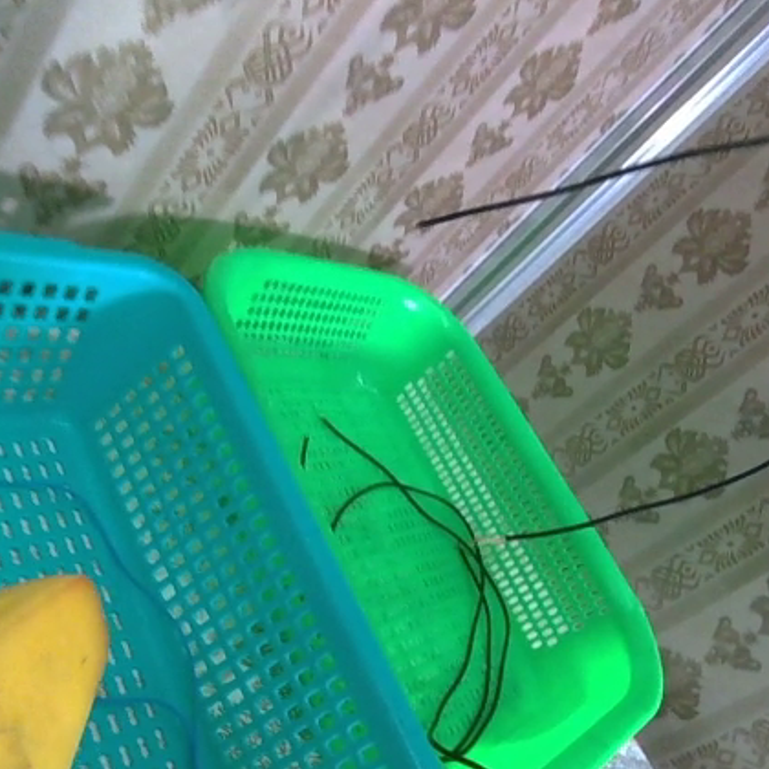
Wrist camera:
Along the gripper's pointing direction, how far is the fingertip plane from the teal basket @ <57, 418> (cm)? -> About 27.4cm along the axis.
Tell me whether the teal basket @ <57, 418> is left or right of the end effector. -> Left, as far as I can tell.
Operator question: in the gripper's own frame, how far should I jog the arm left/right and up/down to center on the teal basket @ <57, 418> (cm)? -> Move the gripper 22.2cm left and 14.1cm down.
